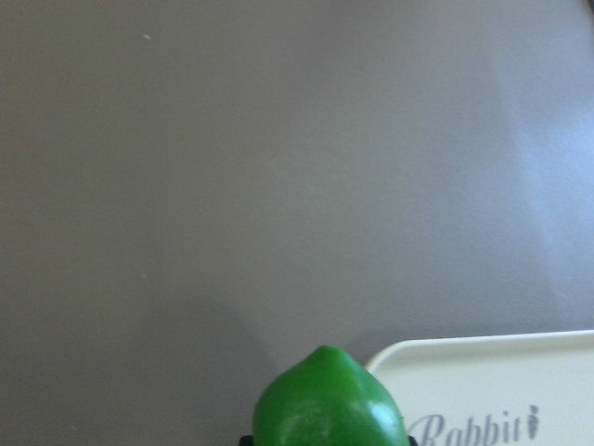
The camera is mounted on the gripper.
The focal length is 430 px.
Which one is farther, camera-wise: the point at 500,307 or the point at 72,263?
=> point at 500,307
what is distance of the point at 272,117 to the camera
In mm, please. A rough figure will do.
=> 241
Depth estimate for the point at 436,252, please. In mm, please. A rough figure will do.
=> 248
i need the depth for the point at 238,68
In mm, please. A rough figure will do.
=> 245
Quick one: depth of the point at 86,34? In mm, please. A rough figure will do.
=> 220
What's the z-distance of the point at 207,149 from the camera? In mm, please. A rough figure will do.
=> 221
